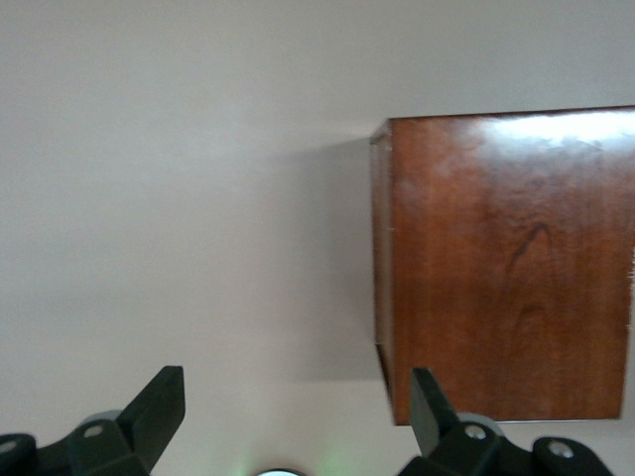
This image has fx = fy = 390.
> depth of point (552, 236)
15.7 in.
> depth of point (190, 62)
22.9 in.
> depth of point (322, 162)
23.7 in.
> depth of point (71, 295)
25.9 in.
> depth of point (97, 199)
24.7 in.
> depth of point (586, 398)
16.8 in.
